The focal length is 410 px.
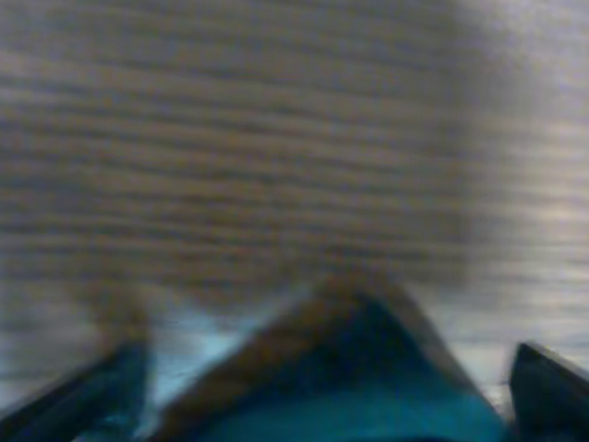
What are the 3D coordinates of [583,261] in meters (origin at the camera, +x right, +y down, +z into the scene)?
(0.088, 0.012, 0.118)

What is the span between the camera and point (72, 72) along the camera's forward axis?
3.54 inches

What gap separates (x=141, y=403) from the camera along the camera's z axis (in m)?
0.10

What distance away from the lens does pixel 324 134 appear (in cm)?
10.0

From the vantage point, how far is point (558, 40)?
4.22 inches

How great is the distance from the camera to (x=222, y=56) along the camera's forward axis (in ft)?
0.31

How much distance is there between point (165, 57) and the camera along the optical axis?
92 mm

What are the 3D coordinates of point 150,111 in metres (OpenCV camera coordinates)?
(-0.032, -0.024, 0.093)

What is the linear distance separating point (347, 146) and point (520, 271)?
6.4 cm

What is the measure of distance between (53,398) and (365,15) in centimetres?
10.2

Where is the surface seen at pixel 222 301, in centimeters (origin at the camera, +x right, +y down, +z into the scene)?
(-1.8, 2.0, 10.2)

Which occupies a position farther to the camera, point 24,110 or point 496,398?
point 496,398

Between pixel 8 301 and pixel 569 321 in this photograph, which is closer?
pixel 8 301

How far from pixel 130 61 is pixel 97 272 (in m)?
0.05

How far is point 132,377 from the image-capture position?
0.09m

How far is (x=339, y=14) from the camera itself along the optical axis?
0.319 feet

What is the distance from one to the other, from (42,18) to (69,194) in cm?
3.7

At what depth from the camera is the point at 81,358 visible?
9.8 cm

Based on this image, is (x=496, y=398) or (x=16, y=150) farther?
(x=496, y=398)

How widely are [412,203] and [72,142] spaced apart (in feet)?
0.27

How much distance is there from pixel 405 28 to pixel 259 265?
0.07 metres
